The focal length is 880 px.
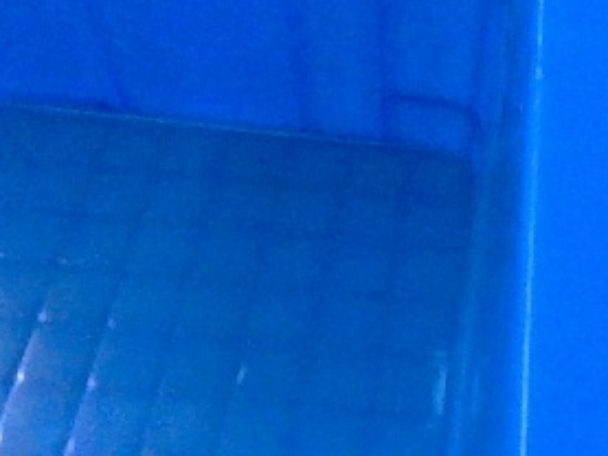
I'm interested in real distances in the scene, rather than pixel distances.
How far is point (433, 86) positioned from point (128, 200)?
107 millimetres

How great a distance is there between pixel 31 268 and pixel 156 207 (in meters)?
0.043

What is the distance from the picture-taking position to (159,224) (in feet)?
0.989

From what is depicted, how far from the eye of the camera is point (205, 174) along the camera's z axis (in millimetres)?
311

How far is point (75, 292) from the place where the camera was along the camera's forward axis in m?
0.289

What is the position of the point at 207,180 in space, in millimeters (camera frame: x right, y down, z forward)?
(-31, -15, 309)

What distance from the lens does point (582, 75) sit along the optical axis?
0.111 meters

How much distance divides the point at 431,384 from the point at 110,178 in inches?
5.16

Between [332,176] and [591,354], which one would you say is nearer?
[591,354]

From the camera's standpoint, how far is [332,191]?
0.301 m

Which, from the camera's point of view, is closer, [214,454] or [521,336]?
[521,336]

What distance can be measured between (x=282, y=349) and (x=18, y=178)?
4.41 inches

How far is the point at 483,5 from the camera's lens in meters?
0.247

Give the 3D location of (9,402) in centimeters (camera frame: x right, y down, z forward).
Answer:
(-8.3, 5.1, 26.9)

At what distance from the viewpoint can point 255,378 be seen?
0.264 m

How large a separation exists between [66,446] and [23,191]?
9.6 cm

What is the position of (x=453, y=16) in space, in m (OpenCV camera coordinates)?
(0.041, -0.058, 0.250)

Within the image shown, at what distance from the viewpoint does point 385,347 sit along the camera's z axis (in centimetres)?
26.5

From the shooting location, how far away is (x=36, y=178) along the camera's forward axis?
31.8 centimetres

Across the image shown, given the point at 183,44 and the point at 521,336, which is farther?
the point at 183,44

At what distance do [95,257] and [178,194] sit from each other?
1.34 inches
